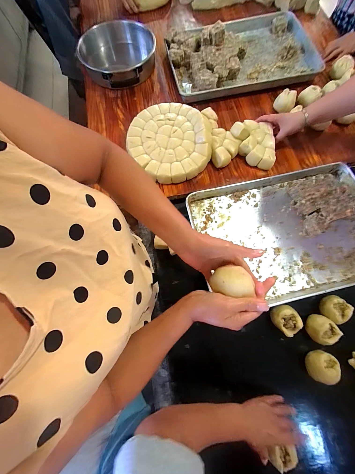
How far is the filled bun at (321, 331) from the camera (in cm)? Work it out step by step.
Opposite edges: (307, 317), (337, 341)
Physical size ≈ 10.9 cm
Size in pixels = sqrt((337 - 307)^2 + (341 - 317)^2) = 38 px
Focal length ≈ 180 px
Depth = focal length * physical size / size in pixels = 180 * 10.9 / 38 = 51.6 cm
